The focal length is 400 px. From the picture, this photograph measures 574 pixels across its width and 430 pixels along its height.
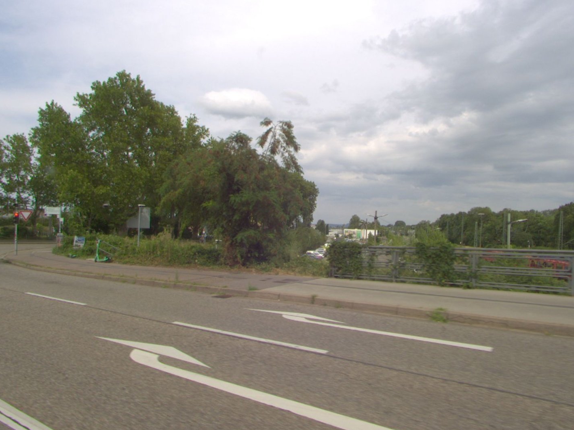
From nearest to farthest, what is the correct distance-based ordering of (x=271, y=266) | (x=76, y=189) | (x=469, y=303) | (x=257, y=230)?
(x=469, y=303), (x=271, y=266), (x=257, y=230), (x=76, y=189)

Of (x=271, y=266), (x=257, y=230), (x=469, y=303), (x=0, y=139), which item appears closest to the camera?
(x=469, y=303)

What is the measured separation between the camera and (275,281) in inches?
479

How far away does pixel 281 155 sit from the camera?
16.8m

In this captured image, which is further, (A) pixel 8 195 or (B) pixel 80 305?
(A) pixel 8 195

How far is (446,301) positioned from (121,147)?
150 ft

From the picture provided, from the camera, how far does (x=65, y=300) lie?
368 inches

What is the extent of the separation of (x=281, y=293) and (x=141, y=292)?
13.0 ft

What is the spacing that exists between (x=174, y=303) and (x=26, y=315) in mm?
2781

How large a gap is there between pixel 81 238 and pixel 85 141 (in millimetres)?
24550

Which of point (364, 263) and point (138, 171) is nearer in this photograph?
point (364, 263)

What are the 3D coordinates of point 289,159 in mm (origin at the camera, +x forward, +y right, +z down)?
(16684, 106, -2220)

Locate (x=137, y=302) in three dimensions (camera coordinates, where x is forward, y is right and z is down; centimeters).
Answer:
(924, -347, 196)

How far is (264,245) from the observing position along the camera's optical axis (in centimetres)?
1623

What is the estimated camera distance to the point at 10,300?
917 centimetres

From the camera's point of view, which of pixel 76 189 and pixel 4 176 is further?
pixel 4 176

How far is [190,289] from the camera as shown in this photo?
11635mm

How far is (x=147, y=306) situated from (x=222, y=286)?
2.69 metres

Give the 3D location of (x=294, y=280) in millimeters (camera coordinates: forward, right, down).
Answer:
(12421, 253, 1982)

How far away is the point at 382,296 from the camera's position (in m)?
9.29

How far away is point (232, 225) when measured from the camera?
1634 centimetres

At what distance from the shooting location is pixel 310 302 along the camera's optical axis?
9.20 meters

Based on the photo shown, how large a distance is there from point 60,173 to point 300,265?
134ft
